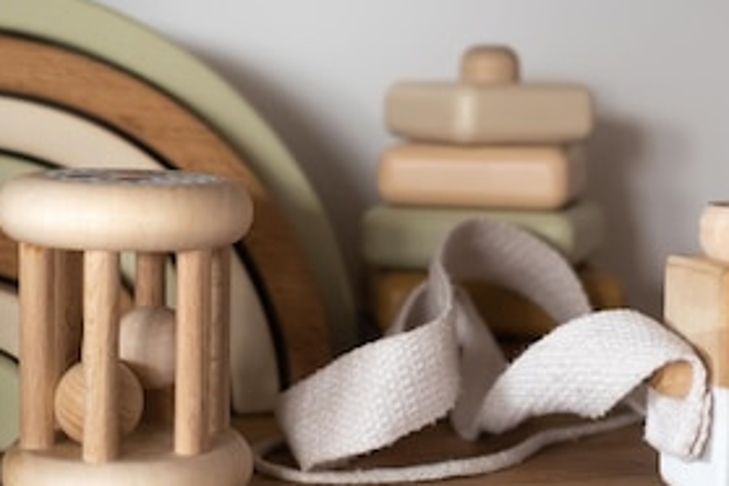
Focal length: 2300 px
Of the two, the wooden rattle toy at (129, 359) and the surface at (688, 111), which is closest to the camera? the wooden rattle toy at (129, 359)
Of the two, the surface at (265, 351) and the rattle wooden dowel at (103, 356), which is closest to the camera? the rattle wooden dowel at (103, 356)
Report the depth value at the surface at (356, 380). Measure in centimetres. 66 cm
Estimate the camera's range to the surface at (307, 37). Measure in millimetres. 774 mm
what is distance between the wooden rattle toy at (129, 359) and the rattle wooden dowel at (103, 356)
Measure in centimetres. 3 cm
